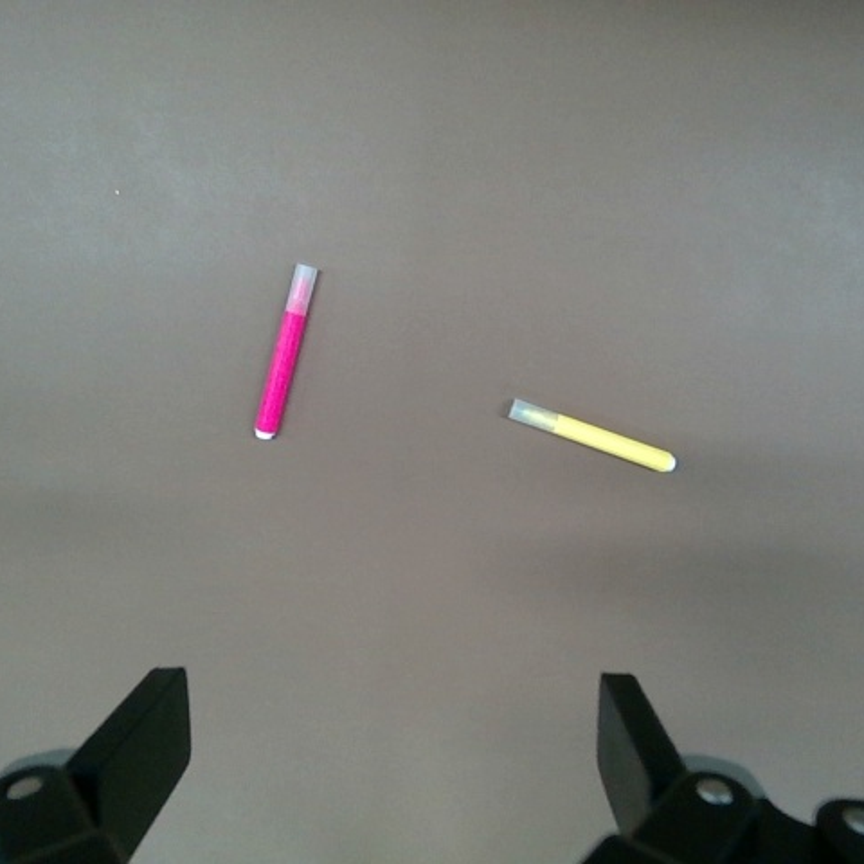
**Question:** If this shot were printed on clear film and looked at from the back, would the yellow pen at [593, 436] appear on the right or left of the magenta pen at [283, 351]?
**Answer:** left

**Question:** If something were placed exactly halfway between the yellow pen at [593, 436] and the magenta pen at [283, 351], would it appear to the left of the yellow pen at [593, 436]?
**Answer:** yes

